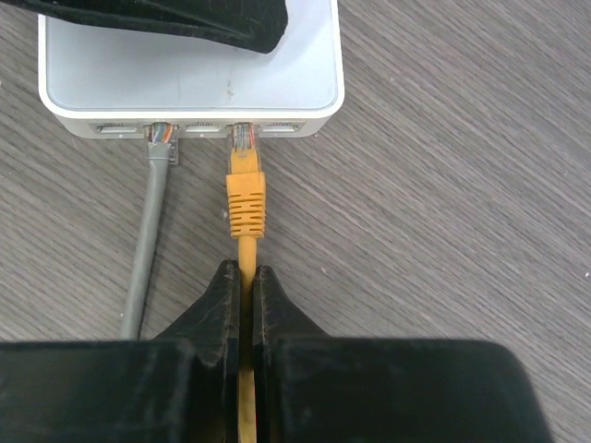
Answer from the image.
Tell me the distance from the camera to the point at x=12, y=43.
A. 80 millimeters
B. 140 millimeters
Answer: B
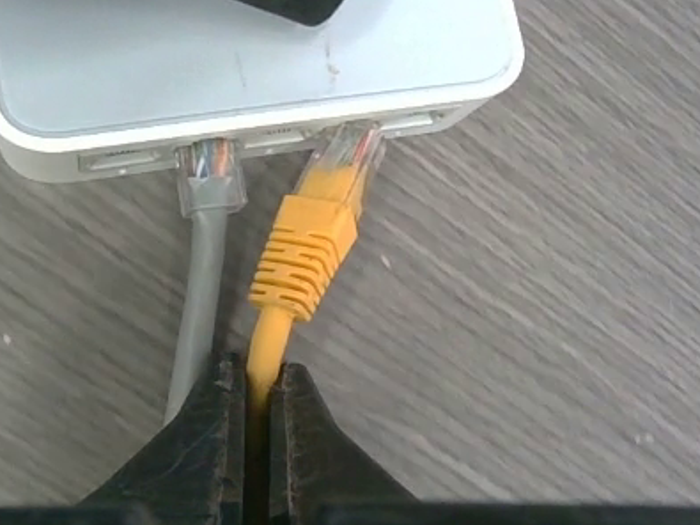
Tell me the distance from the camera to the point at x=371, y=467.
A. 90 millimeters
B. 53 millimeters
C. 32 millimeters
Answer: A
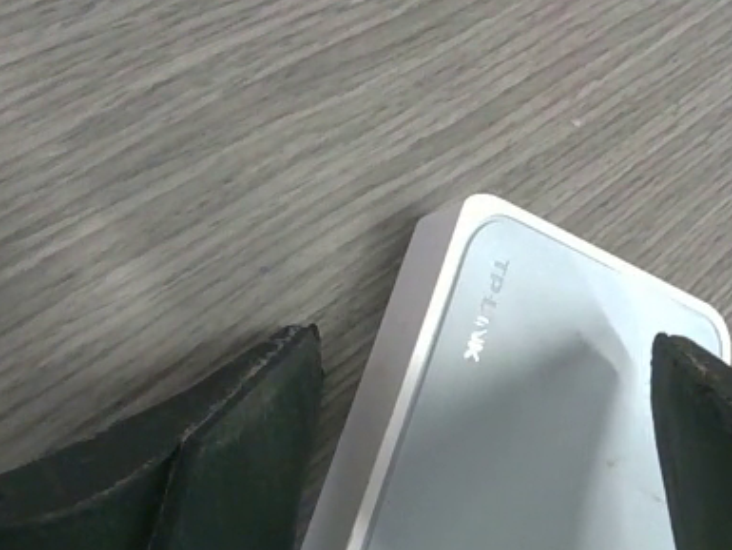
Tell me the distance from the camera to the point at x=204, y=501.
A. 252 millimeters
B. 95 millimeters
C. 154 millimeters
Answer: B
